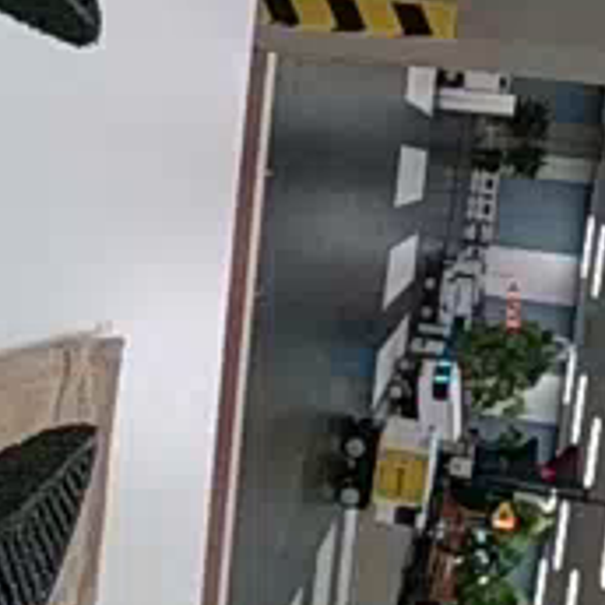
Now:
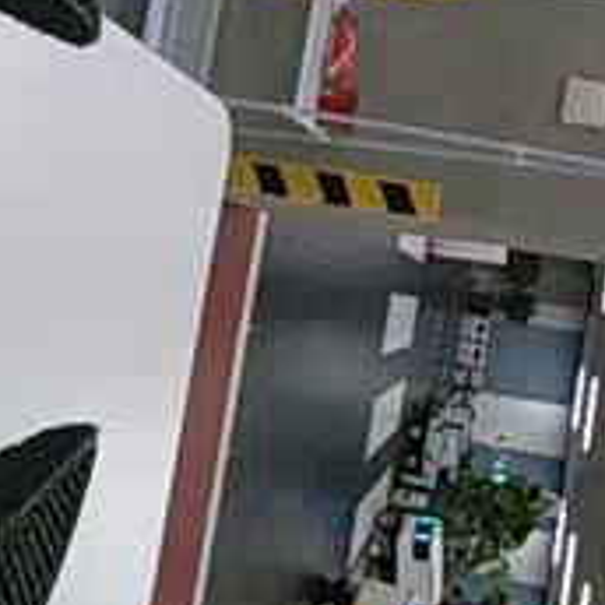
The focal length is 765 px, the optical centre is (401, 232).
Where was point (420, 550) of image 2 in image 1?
[439, 390]
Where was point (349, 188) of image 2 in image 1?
[362, 11]
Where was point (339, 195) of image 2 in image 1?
[351, 20]
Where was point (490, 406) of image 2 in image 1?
[501, 259]
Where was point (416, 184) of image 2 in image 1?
[431, 3]
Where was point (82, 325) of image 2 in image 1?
[148, 6]
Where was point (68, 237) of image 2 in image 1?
out of view
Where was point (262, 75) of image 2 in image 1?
out of view
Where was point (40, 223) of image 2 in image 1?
out of view
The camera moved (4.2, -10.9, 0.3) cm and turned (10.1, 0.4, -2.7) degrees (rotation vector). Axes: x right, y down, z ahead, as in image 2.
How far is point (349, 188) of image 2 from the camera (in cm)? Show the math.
Same point in image 1: (362, 11)
Lens distortion: small
Without the rotation = (362, 11) rotated by (-10.1, -0.4, 2.7) degrees = (365, 150)
Shift in y = 150 - 188 = -38 px
Pixels from centre = 150 - 232 = -82 px
Depth = (focal length · move down - pixels from centre · move ahead) / shift = (765 · (-10.9) - (-82) · 0.3) / (-38) = (-8338.5 - (-24.6)) / (-38) = -8313.9 / (-38) = 218.8 cm
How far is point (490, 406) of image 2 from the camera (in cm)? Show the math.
Same point in image 1: (501, 259)
Lens distortion: small
Without the rotation = (501, 259) rotated by (-10.1, -0.4, 2.7) degrees = (493, 401)
Shift in y = 401 - 406 = -5 px, too small to triangulate
Estimated depth ≈ 1467.5 cm
